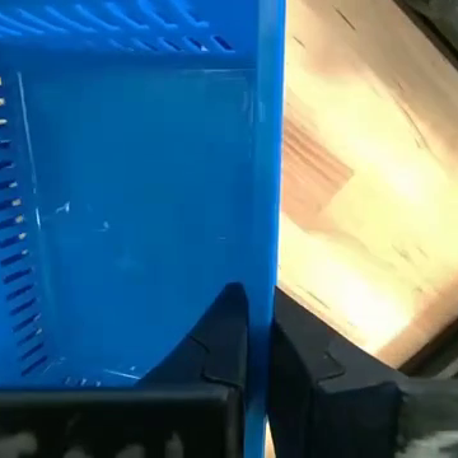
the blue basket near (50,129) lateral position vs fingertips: left 8 centimeters
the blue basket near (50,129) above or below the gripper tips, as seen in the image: above
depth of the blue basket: 17 centimeters
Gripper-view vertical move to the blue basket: up
